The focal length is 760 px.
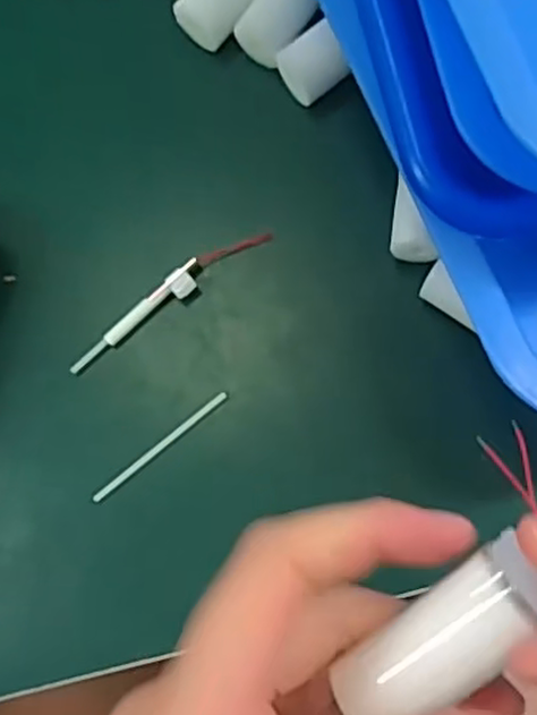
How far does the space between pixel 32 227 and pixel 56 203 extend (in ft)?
0.043

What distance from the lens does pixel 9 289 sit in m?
0.303

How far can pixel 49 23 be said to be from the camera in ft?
1.099

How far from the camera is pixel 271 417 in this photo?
0.277 metres

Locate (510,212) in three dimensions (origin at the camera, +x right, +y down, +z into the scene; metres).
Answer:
(0.073, -0.043, 0.229)

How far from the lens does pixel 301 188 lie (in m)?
0.302

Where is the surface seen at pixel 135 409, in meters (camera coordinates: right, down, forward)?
(-0.049, 0.020, 0.285)

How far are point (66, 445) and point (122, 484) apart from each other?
0.026m

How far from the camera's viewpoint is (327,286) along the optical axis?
0.286 metres

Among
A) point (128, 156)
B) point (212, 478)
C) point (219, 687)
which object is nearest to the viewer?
point (219, 687)

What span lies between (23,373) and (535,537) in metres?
0.217

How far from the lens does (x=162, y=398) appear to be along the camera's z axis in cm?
28.4

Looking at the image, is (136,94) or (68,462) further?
(136,94)

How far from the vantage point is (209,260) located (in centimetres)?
29.6

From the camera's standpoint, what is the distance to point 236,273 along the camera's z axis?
0.295 meters

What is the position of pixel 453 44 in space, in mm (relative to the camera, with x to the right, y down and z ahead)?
(53, -88, 226)

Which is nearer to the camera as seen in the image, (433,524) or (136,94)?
(433,524)

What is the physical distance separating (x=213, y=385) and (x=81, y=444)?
5.4 cm

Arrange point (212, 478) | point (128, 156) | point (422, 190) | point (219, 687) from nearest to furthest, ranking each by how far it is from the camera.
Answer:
point (219, 687) < point (422, 190) < point (212, 478) < point (128, 156)

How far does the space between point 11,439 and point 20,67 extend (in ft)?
0.499

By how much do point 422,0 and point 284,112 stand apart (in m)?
0.090

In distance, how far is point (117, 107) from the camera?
0.324 meters

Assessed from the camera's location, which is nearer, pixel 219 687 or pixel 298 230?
pixel 219 687
